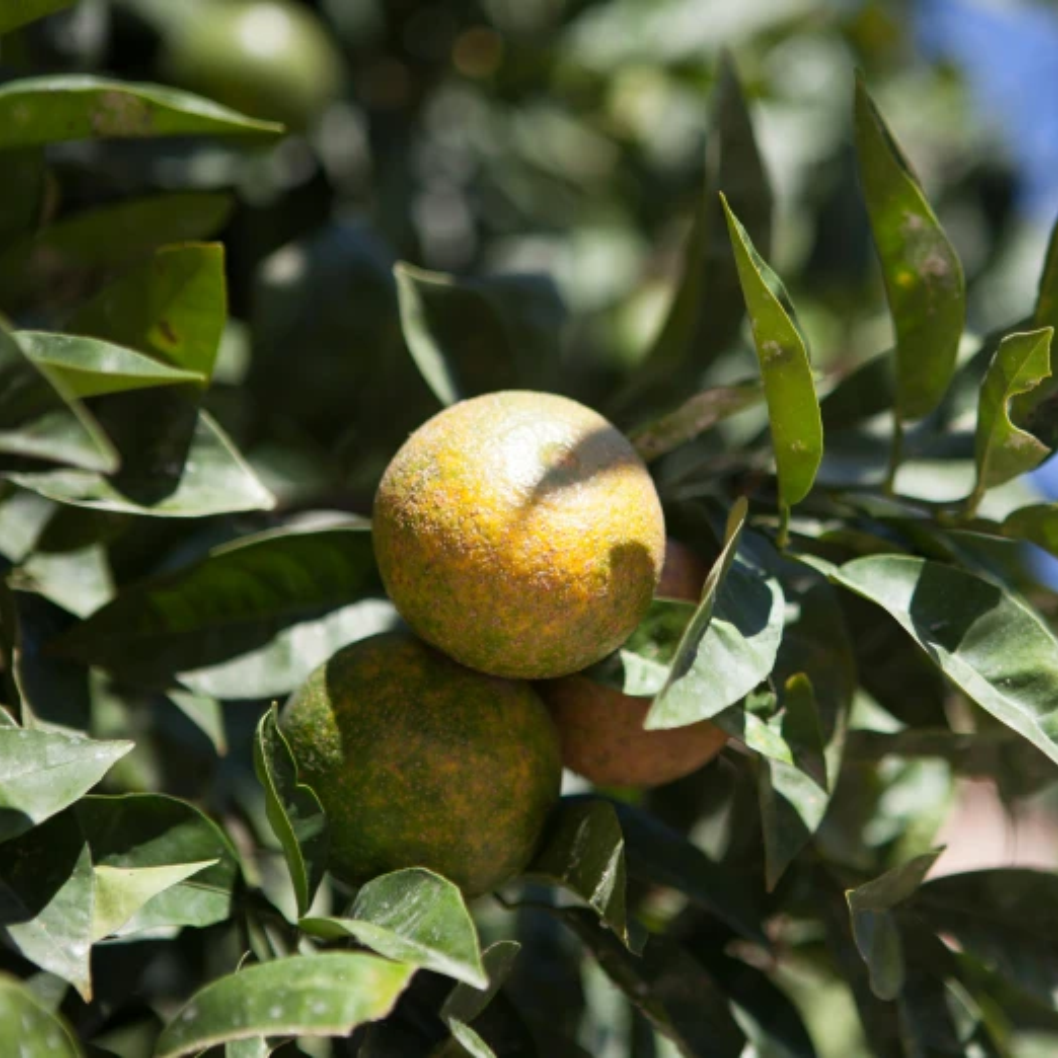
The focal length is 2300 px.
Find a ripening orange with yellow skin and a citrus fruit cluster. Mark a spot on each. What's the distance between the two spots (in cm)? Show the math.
Ripening orange with yellow skin: pixel (519, 534), depth ≈ 52.0 cm
Citrus fruit cluster: pixel (495, 643), depth ≈ 52.8 cm
Offset across the image ≈ 2.6 cm
Depth offset = 52.8 - 52.0 = 0.8 cm
Distance = sqrt(offset across the image^2 + depth offset^2) = sqrt(2.6^2 + 0.8^2) = 2.7 cm
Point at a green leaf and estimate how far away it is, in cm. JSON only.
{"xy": [911, 266], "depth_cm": 57.4}
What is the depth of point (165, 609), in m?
0.583
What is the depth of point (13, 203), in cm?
63.2
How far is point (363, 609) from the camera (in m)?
0.608
